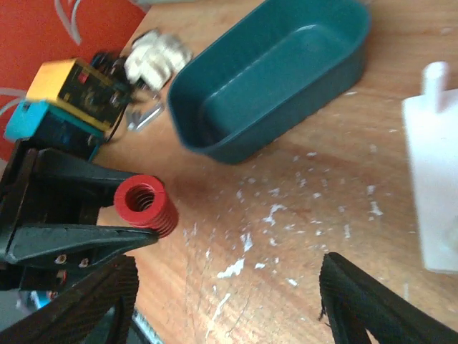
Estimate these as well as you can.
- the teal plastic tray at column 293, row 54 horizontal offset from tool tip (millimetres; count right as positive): 86
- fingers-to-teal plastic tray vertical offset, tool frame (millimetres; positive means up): 44
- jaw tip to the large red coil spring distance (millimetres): 76
